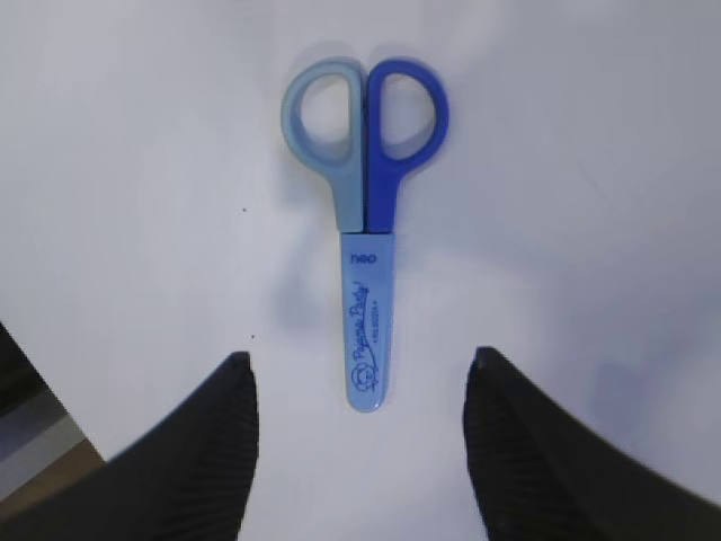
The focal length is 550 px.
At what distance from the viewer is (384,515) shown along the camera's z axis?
8.82 inches

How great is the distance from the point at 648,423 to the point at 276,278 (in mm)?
149

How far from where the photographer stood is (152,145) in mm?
192

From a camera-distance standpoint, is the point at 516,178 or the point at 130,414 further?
the point at 130,414

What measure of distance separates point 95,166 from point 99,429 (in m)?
0.105

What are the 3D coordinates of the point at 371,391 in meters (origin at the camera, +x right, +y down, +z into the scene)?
(0.003, 0.053, 0.203)

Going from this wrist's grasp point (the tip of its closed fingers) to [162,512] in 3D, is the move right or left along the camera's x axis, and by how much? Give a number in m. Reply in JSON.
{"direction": "left", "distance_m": 0.023}

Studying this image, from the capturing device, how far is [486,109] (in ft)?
0.602

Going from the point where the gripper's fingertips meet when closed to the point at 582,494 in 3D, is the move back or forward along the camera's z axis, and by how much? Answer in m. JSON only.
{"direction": "back", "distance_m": 0.053}

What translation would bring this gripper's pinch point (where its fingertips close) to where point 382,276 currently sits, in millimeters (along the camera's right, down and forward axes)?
(8, -16, 70)

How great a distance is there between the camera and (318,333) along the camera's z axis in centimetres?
20.6

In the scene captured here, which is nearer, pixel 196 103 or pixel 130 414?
pixel 196 103

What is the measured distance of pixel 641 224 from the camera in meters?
0.191

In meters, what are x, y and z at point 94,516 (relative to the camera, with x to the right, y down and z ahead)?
(-0.031, 0.031, 0.064)

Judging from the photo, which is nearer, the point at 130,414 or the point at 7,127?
the point at 7,127

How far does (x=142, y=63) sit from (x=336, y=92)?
65 millimetres

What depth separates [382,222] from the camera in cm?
18.7

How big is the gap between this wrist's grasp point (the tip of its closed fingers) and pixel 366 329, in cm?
7.5

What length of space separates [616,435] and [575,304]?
0.055m

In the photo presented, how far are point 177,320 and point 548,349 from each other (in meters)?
0.138

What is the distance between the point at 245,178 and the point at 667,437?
18.3 cm

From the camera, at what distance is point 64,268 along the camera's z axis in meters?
0.205

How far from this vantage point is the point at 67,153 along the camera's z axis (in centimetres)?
19.4

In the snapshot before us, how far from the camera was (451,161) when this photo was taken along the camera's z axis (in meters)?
0.188

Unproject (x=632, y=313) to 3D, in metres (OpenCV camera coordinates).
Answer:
(0.096, 0.024, 0.199)
